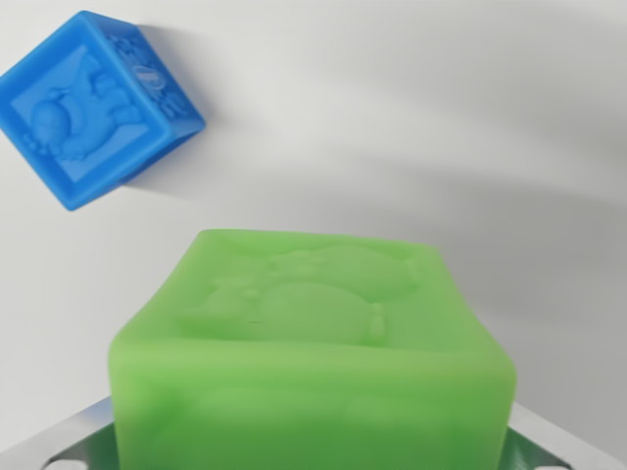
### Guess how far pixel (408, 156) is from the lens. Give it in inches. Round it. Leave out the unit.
9

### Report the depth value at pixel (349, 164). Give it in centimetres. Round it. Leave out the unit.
24

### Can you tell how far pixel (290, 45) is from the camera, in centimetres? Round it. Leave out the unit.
23

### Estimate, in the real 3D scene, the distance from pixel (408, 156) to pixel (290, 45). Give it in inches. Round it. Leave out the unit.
3

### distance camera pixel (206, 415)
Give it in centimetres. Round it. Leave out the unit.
7

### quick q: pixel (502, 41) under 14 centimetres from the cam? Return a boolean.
False

